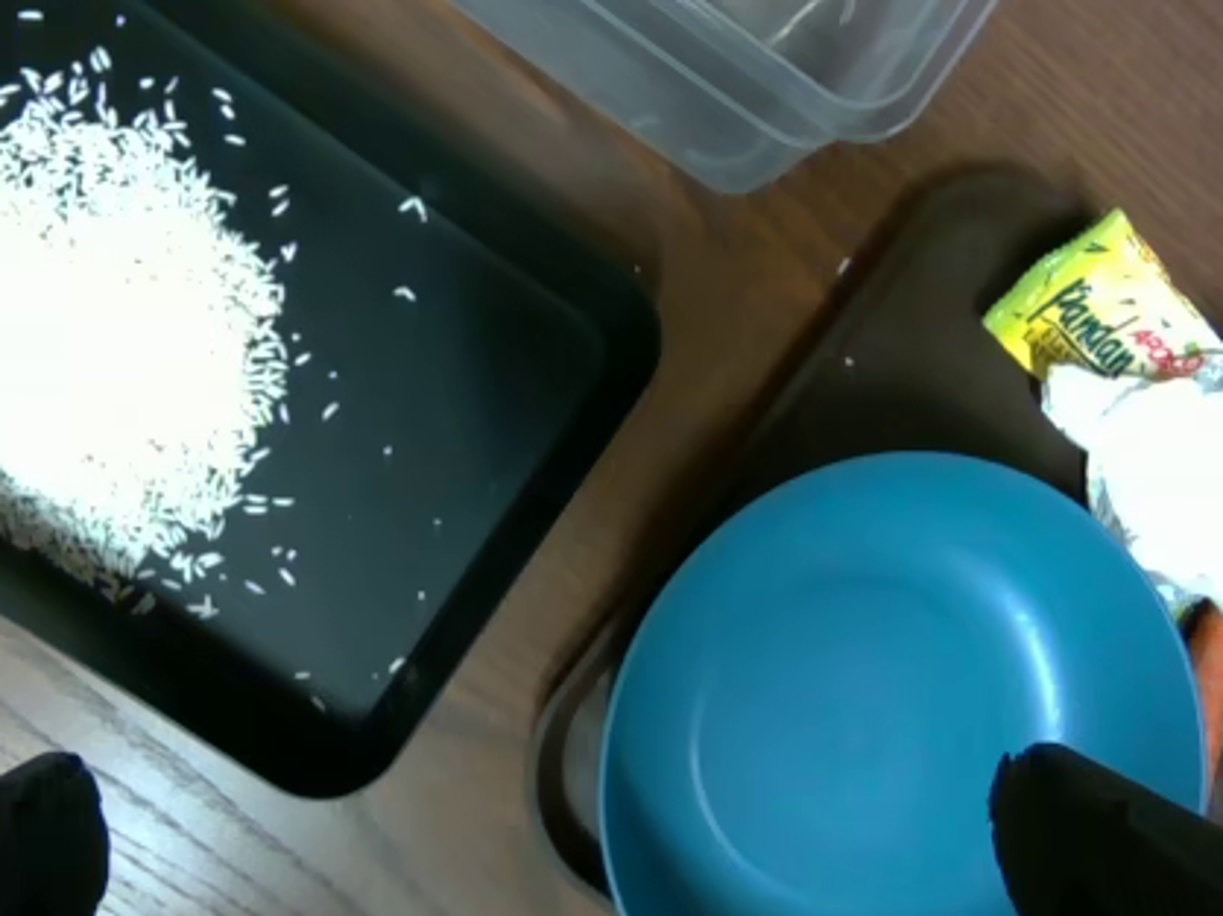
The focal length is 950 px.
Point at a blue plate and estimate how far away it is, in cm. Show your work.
Position in the image: (908, 624)
Edge pixels: (608, 725), (1196, 716)
Apparent size = √((1196 - 608)² + (725 - 716)²) = 588 px
Physical size ≈ 19.3 cm
Depth = focal length · physical size / apparent size = 950 · 19.3 / 588 = 31.2 cm
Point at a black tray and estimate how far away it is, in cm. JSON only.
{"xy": [487, 376], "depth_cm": 32.5}
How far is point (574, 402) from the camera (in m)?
0.329
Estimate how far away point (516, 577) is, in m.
0.314
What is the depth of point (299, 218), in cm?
31.7
